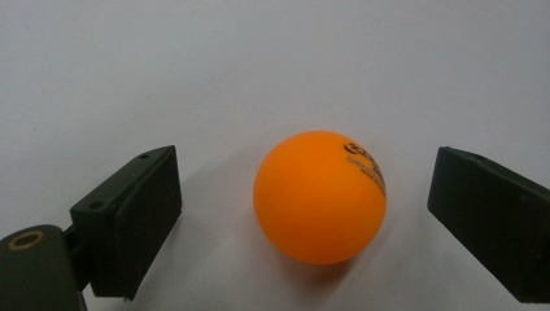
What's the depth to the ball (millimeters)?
73 millimetres
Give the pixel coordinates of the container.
No container in this image
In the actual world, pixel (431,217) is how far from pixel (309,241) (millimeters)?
62 millimetres
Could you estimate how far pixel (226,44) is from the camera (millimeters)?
147 millimetres
